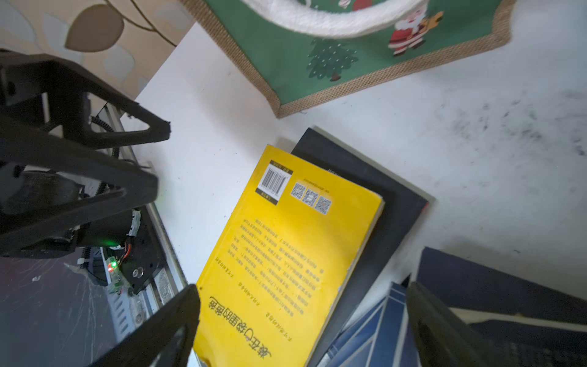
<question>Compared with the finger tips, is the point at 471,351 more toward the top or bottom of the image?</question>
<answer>bottom</answer>
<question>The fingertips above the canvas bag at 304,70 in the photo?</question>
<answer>no</answer>
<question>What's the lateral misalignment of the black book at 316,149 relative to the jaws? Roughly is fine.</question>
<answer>right: 20 mm</answer>
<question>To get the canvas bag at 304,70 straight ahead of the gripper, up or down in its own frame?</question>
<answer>up</answer>
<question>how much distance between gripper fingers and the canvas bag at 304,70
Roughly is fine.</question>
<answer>221 mm</answer>
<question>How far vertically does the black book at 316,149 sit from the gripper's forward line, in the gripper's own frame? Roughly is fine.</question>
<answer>up: 11 mm</answer>
